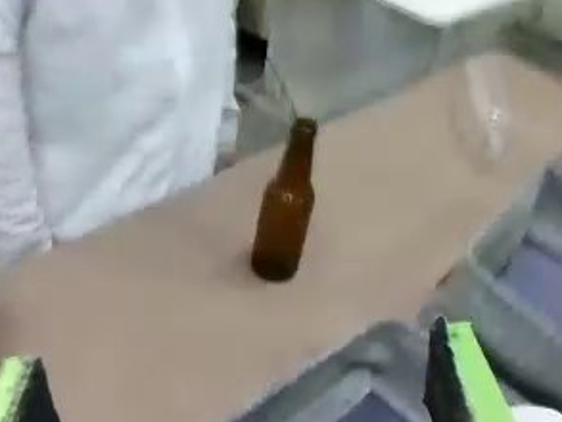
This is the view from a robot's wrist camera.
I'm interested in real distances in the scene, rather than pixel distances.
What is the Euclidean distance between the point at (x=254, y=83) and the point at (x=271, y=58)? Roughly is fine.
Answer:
16 cm
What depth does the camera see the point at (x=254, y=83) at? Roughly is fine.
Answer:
281 cm
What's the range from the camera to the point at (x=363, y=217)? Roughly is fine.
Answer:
86 cm
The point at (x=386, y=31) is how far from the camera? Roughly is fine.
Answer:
241 cm
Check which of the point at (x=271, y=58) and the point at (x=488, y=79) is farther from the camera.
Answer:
the point at (x=271, y=58)
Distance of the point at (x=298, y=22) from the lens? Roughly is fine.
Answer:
256 cm
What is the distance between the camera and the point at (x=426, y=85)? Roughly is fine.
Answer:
117 cm
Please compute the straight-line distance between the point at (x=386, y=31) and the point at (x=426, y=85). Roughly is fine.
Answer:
132 cm
